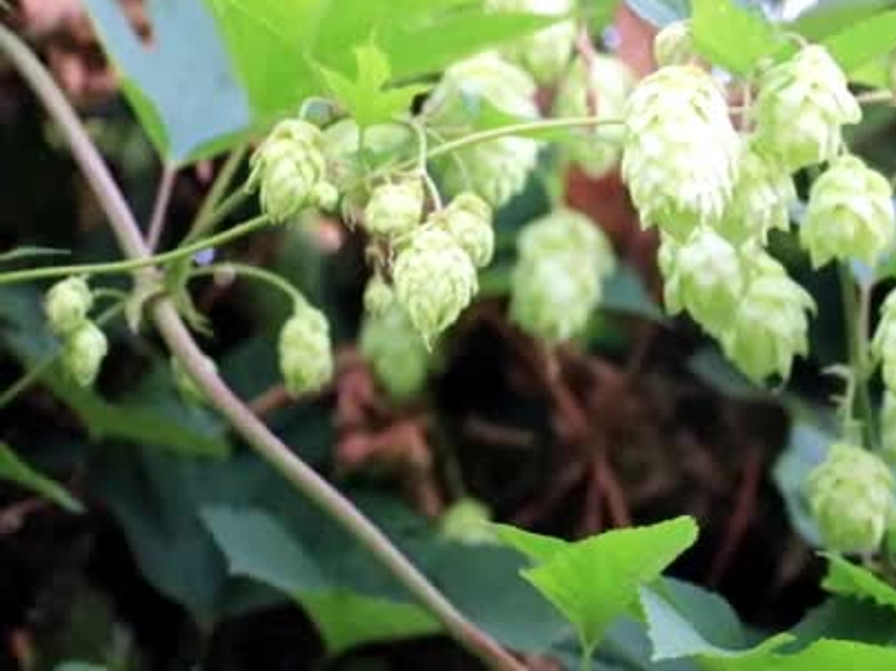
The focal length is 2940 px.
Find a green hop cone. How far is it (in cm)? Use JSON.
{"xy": [679, 149], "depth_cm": 59.8}
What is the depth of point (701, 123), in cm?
60.2
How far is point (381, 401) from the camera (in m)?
0.894
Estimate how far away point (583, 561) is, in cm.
63.1
